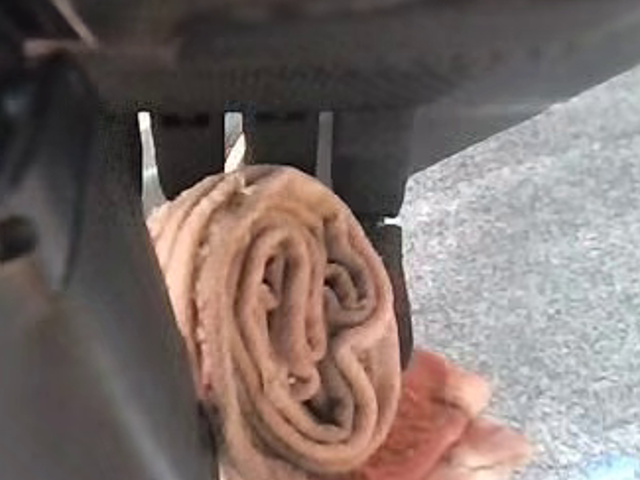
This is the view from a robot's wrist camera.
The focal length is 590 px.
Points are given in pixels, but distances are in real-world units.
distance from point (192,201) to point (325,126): 2.6 cm
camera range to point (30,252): 5.9 cm
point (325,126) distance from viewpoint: 9.9 cm
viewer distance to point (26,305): 6.1 cm
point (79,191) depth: 6.3 cm
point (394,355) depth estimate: 9.5 cm
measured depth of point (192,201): 8.8 cm
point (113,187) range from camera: 6.9 cm
